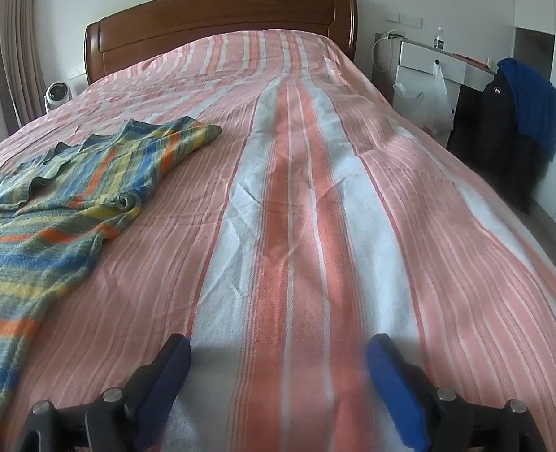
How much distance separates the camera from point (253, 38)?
122.3 cm

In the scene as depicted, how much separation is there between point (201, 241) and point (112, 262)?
0.062 metres

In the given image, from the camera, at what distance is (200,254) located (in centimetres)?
16.0

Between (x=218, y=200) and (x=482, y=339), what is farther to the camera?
(x=218, y=200)

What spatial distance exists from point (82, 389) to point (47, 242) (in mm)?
128

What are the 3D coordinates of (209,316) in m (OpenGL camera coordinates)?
(-0.033, -0.043, -0.124)

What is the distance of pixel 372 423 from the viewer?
0.269ft

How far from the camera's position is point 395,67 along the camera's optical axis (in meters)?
1.235

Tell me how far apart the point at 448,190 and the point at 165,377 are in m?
0.268

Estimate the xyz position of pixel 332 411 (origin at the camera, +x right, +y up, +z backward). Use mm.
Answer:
(22, -72, -87)

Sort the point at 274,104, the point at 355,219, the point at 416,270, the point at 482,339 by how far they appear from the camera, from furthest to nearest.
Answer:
the point at 274,104, the point at 355,219, the point at 416,270, the point at 482,339

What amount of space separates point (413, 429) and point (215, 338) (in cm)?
9.1

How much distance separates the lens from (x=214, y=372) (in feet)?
0.331

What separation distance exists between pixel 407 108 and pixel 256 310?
60.64 inches

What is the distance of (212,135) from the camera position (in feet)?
1.014

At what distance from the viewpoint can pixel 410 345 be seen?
4.25 inches

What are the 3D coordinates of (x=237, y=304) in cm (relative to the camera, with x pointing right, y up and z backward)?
(-2.0, -3.8, -13.0)

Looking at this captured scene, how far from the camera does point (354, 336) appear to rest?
4.54 inches

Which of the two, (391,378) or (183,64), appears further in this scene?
(183,64)

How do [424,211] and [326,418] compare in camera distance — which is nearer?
[326,418]

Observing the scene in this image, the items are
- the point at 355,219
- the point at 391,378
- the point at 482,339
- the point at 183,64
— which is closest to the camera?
the point at 391,378

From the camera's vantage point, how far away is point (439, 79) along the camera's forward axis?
1149mm
